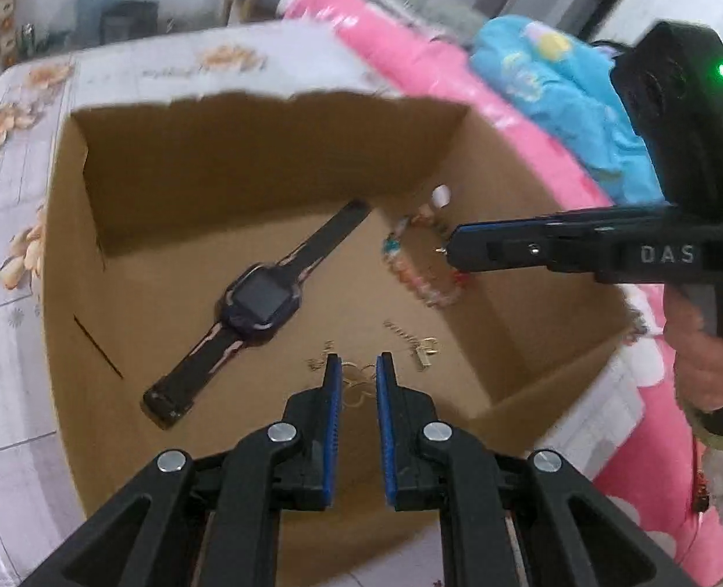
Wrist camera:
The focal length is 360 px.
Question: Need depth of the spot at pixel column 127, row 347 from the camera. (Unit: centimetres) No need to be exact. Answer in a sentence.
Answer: The depth of the spot at pixel column 127, row 347 is 18 cm.

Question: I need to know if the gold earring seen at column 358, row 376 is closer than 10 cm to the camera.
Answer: no

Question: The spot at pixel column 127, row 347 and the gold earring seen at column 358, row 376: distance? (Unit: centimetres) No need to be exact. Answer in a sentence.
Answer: The Euclidean distance from the spot at pixel column 127, row 347 to the gold earring seen at column 358, row 376 measures 15 cm.

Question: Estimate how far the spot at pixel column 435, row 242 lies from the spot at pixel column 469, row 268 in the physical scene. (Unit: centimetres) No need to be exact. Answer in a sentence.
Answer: Measured point to point, the spot at pixel column 469, row 268 and the spot at pixel column 435, row 242 are 18 cm apart.

